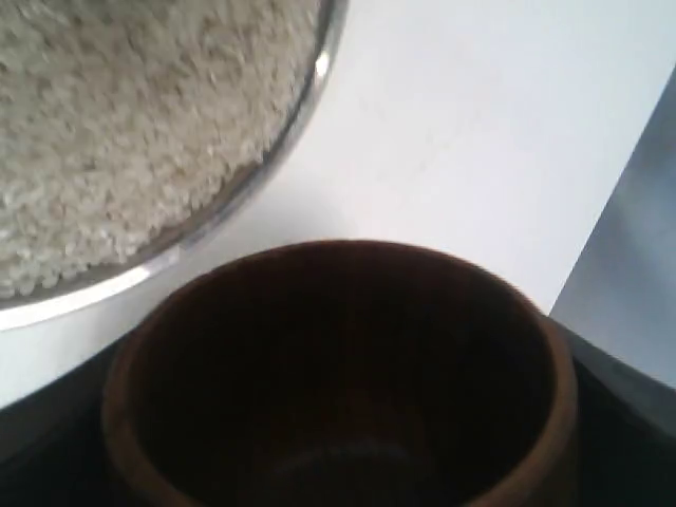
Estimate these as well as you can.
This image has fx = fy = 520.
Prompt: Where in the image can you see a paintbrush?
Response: There isn't a paintbrush in this view.

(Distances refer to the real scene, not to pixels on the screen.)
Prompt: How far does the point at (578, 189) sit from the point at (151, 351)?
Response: around 376 mm

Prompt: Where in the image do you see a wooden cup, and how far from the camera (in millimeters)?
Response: (338, 370), 132 mm

